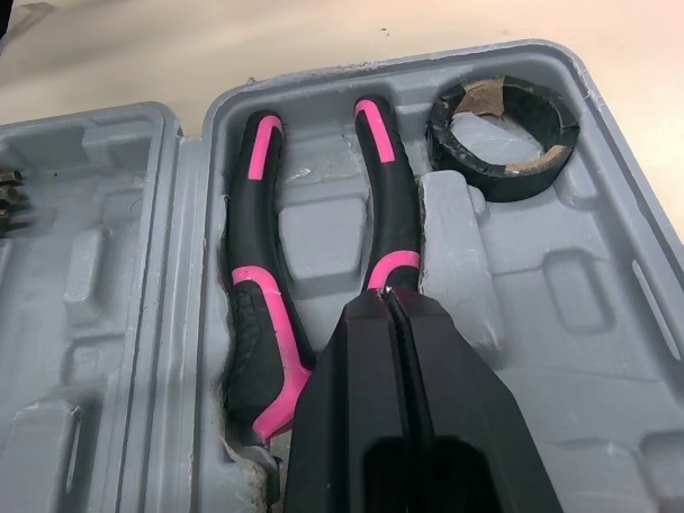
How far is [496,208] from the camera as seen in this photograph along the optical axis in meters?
0.131

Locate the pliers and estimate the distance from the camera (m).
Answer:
(255, 271), 0.120 m

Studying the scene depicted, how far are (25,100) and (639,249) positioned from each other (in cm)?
24.8

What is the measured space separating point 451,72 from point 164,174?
10.2 centimetres

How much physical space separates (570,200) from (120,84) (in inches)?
7.50

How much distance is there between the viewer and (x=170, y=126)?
0.484 feet

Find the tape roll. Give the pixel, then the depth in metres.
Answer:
[501,137], 0.141 metres

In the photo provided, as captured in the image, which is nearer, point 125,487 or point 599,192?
point 125,487

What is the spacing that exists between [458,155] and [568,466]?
85 mm

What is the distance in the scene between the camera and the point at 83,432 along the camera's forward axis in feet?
0.355

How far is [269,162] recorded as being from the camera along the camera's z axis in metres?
0.141

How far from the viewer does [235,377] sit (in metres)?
0.108

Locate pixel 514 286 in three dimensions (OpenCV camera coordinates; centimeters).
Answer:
(4.6, 0.8, 11.9)

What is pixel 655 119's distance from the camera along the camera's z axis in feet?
0.496

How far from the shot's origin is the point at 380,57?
0.602 feet

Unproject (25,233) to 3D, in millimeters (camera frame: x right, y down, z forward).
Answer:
(-109, -8, 152)

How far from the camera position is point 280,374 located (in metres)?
0.106

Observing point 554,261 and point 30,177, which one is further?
point 30,177

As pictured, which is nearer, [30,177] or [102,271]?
[102,271]
